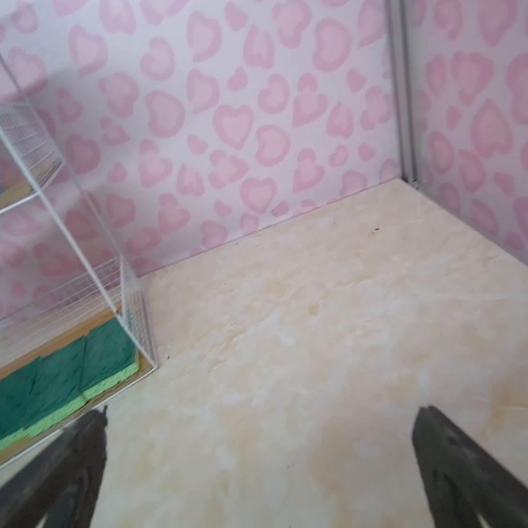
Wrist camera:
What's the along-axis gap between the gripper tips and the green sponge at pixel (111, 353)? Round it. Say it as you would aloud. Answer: twenty-six centimetres
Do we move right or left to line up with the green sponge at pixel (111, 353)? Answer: left
